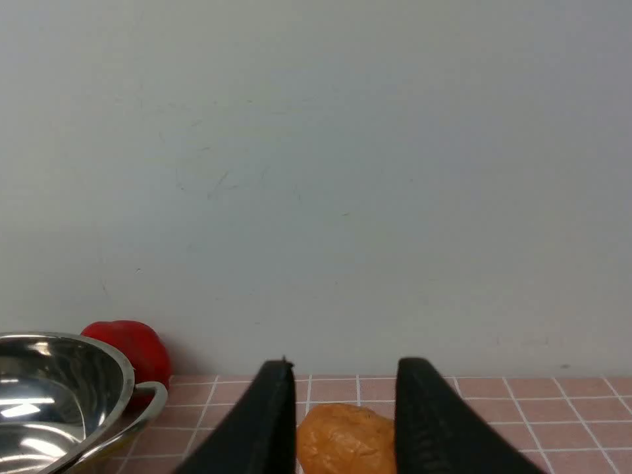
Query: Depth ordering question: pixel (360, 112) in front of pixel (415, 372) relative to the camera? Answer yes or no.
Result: No.
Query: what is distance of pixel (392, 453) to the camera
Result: Estimated at 401 mm.
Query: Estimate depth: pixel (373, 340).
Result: Estimated at 604 mm.
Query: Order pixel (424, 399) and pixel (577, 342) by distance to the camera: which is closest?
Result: Pixel (424, 399) is closer.
